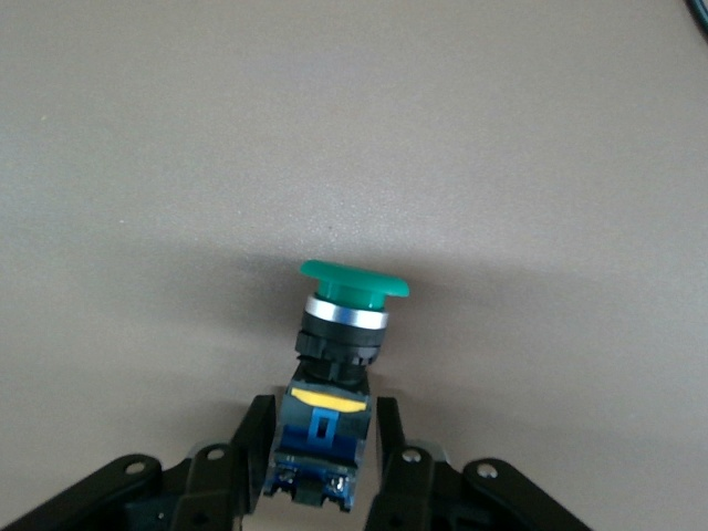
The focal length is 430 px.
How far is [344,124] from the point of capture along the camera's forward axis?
0.552 ft

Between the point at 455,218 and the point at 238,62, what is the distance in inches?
4.17

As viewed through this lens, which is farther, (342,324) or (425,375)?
(425,375)

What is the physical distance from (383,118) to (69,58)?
0.129 metres

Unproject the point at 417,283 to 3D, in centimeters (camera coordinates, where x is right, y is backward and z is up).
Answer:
(2.4, -16.8, -0.6)

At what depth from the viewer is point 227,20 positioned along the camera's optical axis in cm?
16.9

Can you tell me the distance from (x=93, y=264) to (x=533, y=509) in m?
0.174

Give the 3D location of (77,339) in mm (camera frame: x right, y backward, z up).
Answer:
(-113, -172, -29)

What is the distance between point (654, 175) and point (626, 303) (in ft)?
0.168

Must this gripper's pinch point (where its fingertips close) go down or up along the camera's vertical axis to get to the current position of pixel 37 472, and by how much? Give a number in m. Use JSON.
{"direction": "down", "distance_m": 0.024}

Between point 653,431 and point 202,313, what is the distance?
0.184 meters

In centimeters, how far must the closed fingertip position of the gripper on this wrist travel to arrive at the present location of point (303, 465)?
3.2

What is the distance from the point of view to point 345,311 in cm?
13.8

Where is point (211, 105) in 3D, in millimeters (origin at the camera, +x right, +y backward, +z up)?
(-58, -170, 64)

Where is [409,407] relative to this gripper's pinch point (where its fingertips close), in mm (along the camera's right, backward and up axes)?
(32, -5, 4)

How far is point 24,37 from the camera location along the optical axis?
0.172m

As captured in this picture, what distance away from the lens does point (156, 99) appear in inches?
6.71

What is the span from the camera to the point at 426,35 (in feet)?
0.548

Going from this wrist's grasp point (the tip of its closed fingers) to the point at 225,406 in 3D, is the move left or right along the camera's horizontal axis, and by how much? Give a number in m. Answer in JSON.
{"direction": "left", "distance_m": 0.042}

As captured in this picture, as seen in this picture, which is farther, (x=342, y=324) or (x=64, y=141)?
(x=64, y=141)

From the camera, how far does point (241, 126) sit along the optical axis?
0.170m

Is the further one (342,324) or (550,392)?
(550,392)

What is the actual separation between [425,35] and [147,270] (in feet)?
0.473

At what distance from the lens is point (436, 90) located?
16.7 centimetres

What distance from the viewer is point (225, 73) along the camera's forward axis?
0.169m
